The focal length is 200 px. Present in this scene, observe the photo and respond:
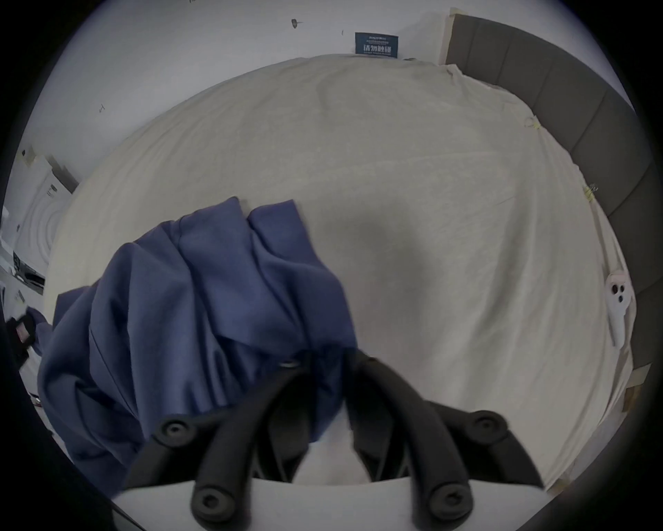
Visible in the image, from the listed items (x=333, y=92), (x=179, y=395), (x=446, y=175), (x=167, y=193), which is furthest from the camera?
(x=333, y=92)

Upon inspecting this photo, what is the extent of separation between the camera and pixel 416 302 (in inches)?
4.45

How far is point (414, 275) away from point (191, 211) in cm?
19.9

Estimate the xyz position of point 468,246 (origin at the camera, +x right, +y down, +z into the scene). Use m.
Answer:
(0.101, -0.014, 0.122)

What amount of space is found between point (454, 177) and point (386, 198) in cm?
7.7

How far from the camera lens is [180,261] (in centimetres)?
11.9

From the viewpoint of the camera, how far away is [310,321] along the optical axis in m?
0.11

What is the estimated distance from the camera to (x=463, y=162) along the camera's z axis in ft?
0.50

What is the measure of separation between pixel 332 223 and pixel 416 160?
0.349 ft

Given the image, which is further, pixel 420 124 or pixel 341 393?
pixel 420 124

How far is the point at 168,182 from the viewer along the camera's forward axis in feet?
0.58

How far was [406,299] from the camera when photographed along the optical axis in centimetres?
11.4

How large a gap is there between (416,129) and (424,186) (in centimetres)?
9.7

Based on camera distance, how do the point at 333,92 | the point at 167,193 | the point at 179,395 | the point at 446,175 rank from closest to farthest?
the point at 179,395 < the point at 446,175 < the point at 167,193 < the point at 333,92

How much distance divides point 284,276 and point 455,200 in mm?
147

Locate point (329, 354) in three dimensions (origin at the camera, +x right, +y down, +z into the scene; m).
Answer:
(-0.001, 0.050, 0.104)

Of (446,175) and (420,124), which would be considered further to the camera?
(420,124)

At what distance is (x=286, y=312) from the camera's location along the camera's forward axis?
0.11 metres

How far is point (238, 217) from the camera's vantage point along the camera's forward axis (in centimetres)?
13.0

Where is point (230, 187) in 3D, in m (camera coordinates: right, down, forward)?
(-0.095, -0.073, 0.158)

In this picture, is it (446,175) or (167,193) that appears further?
(167,193)

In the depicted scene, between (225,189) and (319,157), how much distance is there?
9.3cm

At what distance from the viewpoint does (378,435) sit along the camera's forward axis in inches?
2.29
